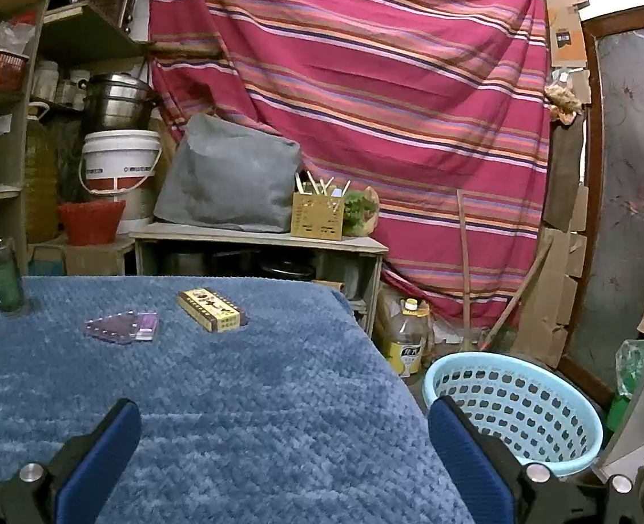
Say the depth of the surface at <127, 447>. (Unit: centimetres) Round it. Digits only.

8

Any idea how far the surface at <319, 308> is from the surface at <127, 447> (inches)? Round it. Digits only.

20

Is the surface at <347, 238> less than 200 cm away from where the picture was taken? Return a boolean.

true

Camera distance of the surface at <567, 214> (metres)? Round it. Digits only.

1.50

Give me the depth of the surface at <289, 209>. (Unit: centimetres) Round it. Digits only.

108

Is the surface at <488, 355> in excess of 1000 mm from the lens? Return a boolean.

false

